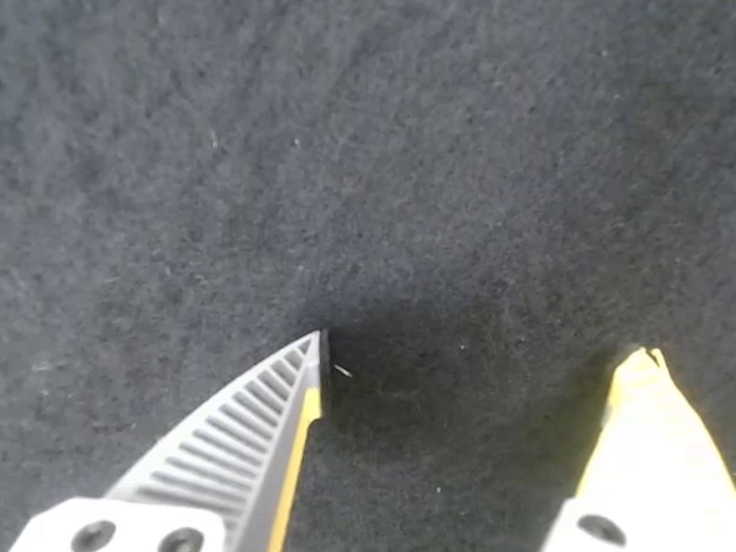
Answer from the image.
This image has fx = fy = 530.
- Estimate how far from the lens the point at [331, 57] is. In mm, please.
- Its depth is about 95 millimeters.
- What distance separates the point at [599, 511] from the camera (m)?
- Estimated at 0.073 meters.
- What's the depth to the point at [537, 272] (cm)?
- Close to 11.3 centimeters.
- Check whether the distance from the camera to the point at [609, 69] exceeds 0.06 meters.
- yep
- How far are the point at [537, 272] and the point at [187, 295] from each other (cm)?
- 7.3 centimeters
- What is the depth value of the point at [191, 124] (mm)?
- Its depth is about 97 millimeters.
